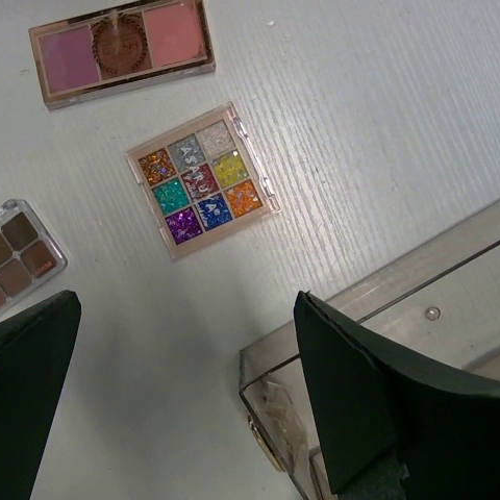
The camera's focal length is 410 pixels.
Operator: Scanning the gripper right-to-left across the camera view, does it line up with the pink palette near (121, 50) after or before crossing where it is now?
Robot: after
Operator: Which way should the pink palette near (121, 50) slide to get farther from the centre of the photo, left or right?
Robot: left
